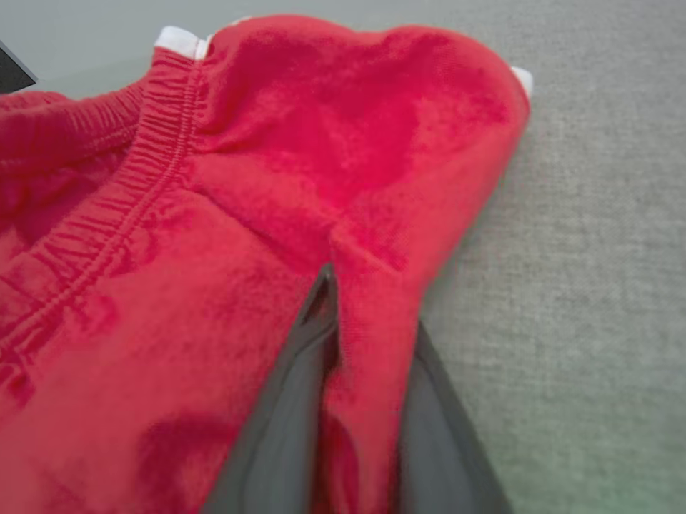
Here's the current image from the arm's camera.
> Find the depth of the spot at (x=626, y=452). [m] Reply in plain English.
The estimated depth of the spot at (x=626, y=452) from the camera is 0.064m.
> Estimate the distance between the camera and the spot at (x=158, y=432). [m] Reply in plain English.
The camera is separated from the spot at (x=158, y=432) by 0.085m.
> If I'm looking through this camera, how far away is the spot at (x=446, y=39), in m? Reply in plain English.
The distance from the camera to the spot at (x=446, y=39) comes out to 0.092m.
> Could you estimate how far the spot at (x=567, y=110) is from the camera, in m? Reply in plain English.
In camera coordinates, the spot at (x=567, y=110) has a depth of 0.117m.
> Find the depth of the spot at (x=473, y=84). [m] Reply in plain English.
The camera sees the spot at (x=473, y=84) at a depth of 0.092m.
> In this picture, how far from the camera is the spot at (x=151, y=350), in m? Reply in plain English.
The spot at (x=151, y=350) appears at a camera distance of 0.097m.
